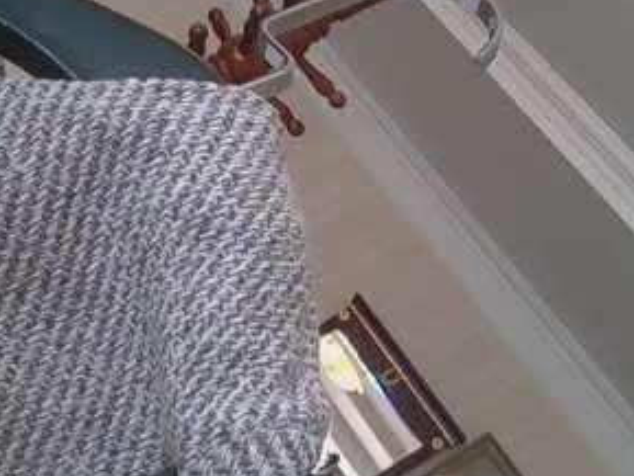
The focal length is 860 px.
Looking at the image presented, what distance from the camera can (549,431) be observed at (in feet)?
11.81

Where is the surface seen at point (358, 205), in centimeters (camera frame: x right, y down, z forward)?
(18.1, -14.6, 402.9)

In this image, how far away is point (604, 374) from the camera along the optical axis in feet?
11.90

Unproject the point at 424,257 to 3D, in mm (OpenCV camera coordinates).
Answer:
(464, 92, 3915)

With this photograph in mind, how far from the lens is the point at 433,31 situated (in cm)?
329.1

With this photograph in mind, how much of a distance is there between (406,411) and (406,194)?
102.2 centimetres

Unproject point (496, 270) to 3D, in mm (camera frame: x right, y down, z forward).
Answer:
(769, 149, 3884)

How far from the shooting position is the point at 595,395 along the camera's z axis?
11.992 ft

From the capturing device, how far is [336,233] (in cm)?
397.3

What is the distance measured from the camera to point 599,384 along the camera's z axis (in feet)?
11.96

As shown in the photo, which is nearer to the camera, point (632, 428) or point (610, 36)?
point (610, 36)

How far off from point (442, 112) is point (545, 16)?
75.4cm

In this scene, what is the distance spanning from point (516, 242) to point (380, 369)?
75.8 centimetres

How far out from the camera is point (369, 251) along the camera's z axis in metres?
3.93

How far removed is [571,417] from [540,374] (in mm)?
211

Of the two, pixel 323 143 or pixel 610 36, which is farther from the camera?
pixel 323 143

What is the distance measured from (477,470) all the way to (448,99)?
1.47 meters

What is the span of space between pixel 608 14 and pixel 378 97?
1.56 metres

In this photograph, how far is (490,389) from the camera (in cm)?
367.2

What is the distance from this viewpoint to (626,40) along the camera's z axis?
8.624 ft
